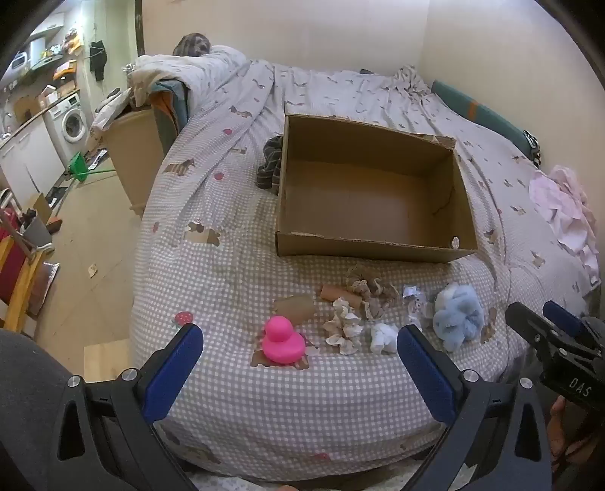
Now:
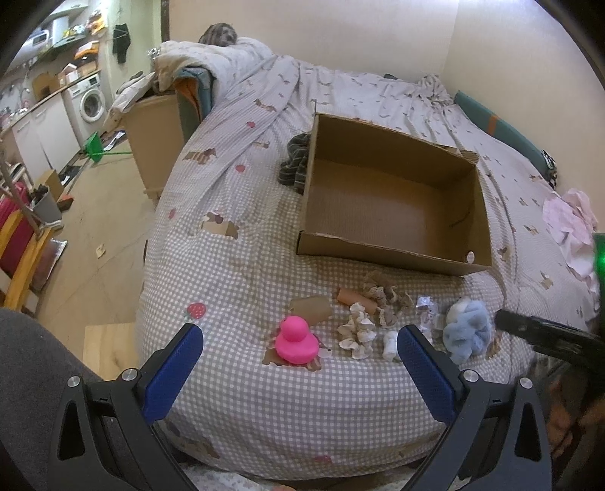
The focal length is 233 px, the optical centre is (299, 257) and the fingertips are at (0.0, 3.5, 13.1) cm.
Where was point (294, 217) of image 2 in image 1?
[273, 220]
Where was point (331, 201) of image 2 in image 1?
[308, 199]
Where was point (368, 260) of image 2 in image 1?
[349, 254]
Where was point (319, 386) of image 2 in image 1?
[309, 384]
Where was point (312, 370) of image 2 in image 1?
[301, 368]
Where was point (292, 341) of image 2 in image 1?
[278, 341]
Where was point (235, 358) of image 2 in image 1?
[223, 362]
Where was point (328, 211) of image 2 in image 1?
[305, 210]
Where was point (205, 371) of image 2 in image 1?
[196, 377]
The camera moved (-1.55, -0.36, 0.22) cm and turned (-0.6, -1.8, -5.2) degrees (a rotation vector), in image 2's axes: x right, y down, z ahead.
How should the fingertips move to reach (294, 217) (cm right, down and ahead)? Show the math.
Same point in image 1: (273, 220)
Lens distortion: small
With the camera's turn undone = (273, 220) rotated by (0.6, 1.8, 5.2) degrees = (284, 216)
Parallax in x = 284 − 294 = -10 px
Pixels from centre = 284 − 299 = -15 px
Depth = (focal length × move right − pixels from centre × move ahead) ÷ parallax = (233 × (-1.55) − (-15) × 0.22) ÷ (-10) = (-361.15 − (-3.3)) ÷ (-10) = -357.85 ÷ (-10) = 35.8 cm
Right of the camera = (x − centre x) × depth ÷ focal length = (294 − 299) × 35.8 ÷ 233 = -0.8 cm
Down from the camera = (y − centre y) × depth ÷ focal length = (217 − 257) × 35.8 ÷ 233 = -6.1 cm
From the fingertips = (right, down, depth) − fingertips = (-0.8, -6.1, 35.8) − (0.0, 3.5, 13.1) = (-0.8, -9.6, 22.7) cm
Would the fingertips close on that exact spot? no
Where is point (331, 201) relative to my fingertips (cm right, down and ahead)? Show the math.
Same point in image 1: (308, 199)
Lens distortion: small
With the camera's turn undone = (308, 199) rotated by (0.6, 1.8, 5.2) degrees = (321, 198)
Parallax in x = 321 − 331 = -10 px
Pixels from centre = 321 − 299 = 22 px
Depth = (focal length × move right − pixels from centre × move ahead) ÷ parallax = (233 × (-1.55) − 22 × 0.22) ÷ (-10) = (-361.15 − 4.84) ÷ (-10) = -365.99 ÷ (-10) = 36.6 cm
Right of the camera ≈ 5.1 cm
Down from the camera ≈ -9.0 cm
From the fingertips = (right, down, depth) − fingertips = (5.1, -9.0, 36.6) − (0.0, 3.5, 13.1) = (5.1, -12.5, 23.5) cm
Would the fingertips close on that exact spot? no
